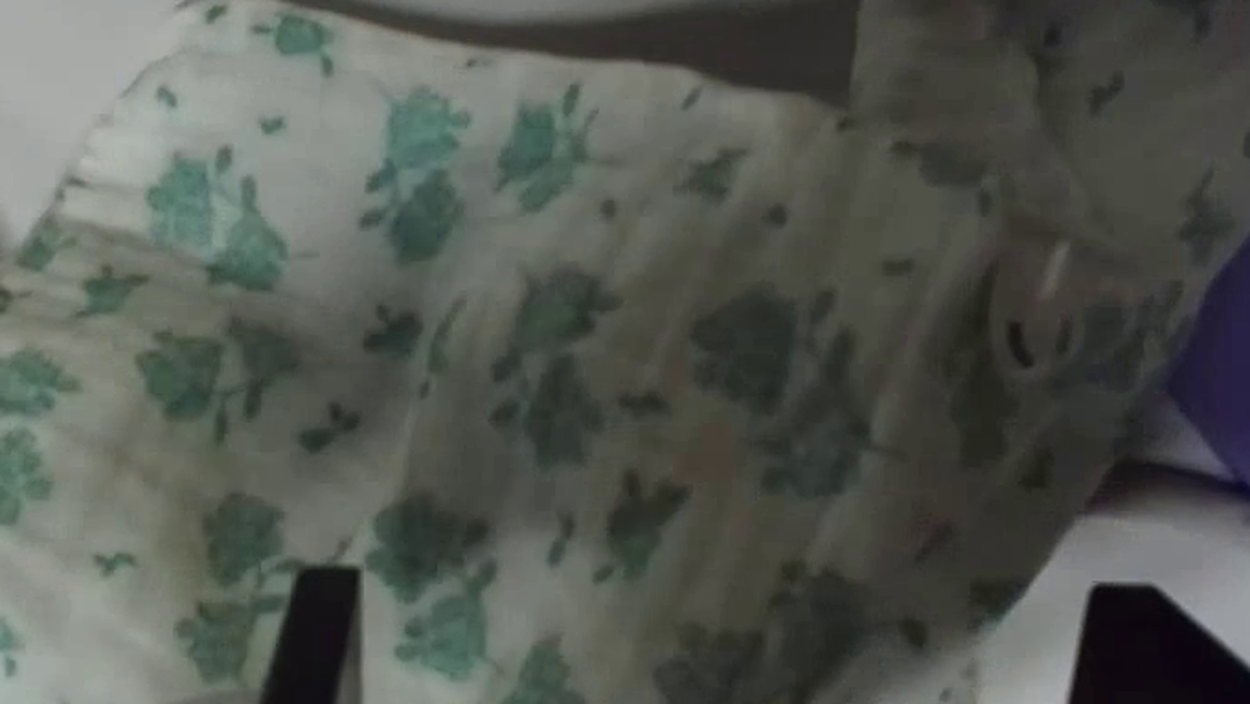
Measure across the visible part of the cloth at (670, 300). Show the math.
Real size ≈ 15.7 cm
Edge pixels: (174, 27), (1076, 523)
Apparent size = √((1076 − 174)² + (523 − 27)²) = 1029 px
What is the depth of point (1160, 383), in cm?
19.5
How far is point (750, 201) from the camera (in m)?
0.17
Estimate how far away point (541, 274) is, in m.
0.17
